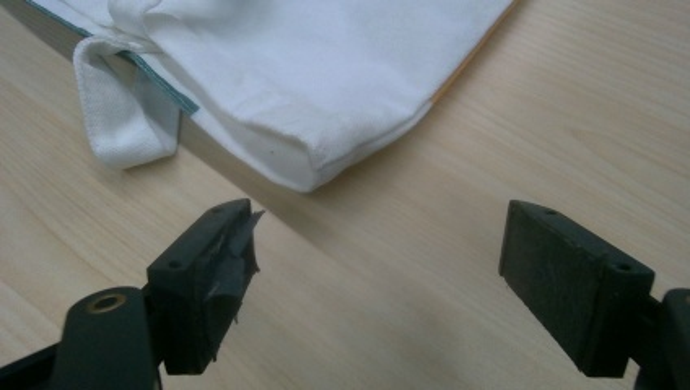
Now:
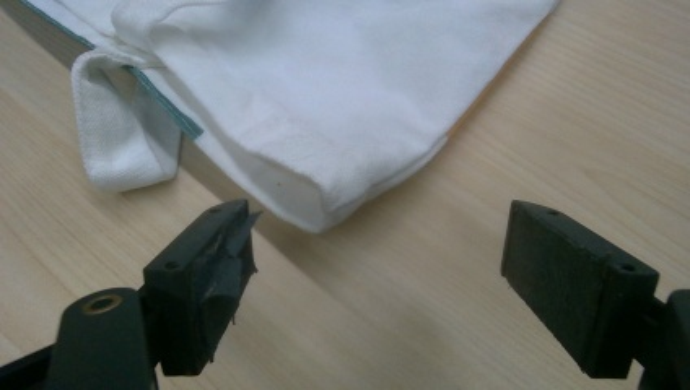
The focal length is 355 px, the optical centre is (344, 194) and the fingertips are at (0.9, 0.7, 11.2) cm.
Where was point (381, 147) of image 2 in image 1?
[366, 111]
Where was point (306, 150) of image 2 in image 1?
[294, 116]
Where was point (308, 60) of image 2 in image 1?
[295, 40]
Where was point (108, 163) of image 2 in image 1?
[112, 140]
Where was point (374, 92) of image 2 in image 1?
[359, 65]
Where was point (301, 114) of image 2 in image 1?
[291, 90]
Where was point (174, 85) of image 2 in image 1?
[171, 68]
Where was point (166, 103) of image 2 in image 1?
[163, 83]
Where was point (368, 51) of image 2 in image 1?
[352, 27]
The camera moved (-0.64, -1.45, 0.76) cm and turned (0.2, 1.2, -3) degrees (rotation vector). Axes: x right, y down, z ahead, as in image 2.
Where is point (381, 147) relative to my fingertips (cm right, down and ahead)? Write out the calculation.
Match in image 1: (366, 111)
Lens distortion: small
Corrected for the turn = (366, 111) rotated by (-0.2, -1.2, 3) degrees = (363, 113)
Disparity in y = 113 - 147 = -34 px
Pixels from centre = 113 - 194 = -81 px
Depth = (focal length · move down - pixels from centre · move ahead) / disparity = (355 · (-1.45) - (-81) · 0.76) / (-34) = (-514.75 - (-61.56)) / (-34) = -453.19 / (-34) = 13.3 cm
Right of the camera = (x - centre x) · depth / focal length = (381 - 344) · 13.3 / 355 = 1.4 cm
Down from the camera = (y - centre y) · depth / focal length = (147 - 194) · 13.3 / 355 = -1.8 cm
Offset = (right, down, depth) - fingertips = (1.4, -1.8, 13.3) - (0.9, 0.7, 11.2) = (0.5, -2.5, 2.1) cm
Would the fingertips close on that exact spot? no
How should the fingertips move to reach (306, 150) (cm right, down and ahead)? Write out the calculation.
Match in image 1: (294, 116)
Lens distortion: small
Corrected for the turn = (294, 116) rotated by (-0.2, -1.2, 3) degrees = (291, 114)
Disparity in y = 114 - 150 = -36 px
Pixels from centre = 114 - 194 = -80 px
Depth = (focal length · move down - pixels from centre · move ahead) / disparity = (355 · (-1.45) - (-80) · 0.76) / (-36) = (-514.75 - (-60.8)) / (-36) = -453.95 / (-36) = 12.6 cm
Right of the camera = (x - centre x) · depth / focal length = (306 - 344) · 12.6 / 355 = -1.3 cm
Down from the camera = (y - centre y) · depth / focal length = (150 - 194) · 12.6 / 355 = -1.6 cm
Offset = (right, down, depth) - fingertips = (-1.3, -1.6, 12.6) - (0.9, 0.7, 11.2) = (-2.2, -2.3, 1.4) cm
Would the fingertips close on that exact spot? no
